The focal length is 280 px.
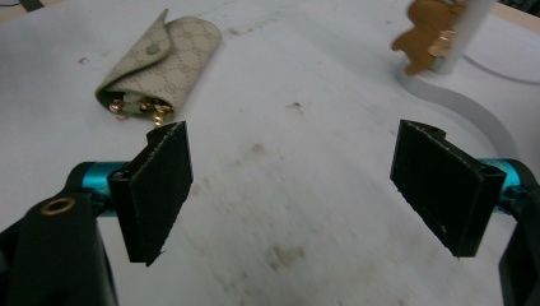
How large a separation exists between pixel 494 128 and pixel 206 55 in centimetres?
22.8

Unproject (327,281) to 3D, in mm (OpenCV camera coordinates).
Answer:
(31, 68, 146)

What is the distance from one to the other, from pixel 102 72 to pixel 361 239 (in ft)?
0.844

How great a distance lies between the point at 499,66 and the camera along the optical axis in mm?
221

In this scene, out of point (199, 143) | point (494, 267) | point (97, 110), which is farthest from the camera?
point (97, 110)

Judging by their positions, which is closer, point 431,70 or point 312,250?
point 312,250

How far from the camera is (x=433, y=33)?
19.0 centimetres

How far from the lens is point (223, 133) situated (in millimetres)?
206

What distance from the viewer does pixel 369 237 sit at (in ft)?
0.520

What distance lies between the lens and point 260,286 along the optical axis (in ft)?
0.479

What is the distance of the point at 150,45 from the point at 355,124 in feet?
0.566

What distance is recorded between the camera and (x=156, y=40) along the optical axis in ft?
0.729

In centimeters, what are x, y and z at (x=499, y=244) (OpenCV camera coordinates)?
(12.9, 5.1, 15.4)

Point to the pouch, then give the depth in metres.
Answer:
[158, 63], 0.212 metres

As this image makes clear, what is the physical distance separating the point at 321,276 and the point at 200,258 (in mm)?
67

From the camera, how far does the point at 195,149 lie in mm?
198

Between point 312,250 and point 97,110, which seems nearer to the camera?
point 312,250

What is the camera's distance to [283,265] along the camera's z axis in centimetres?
15.2
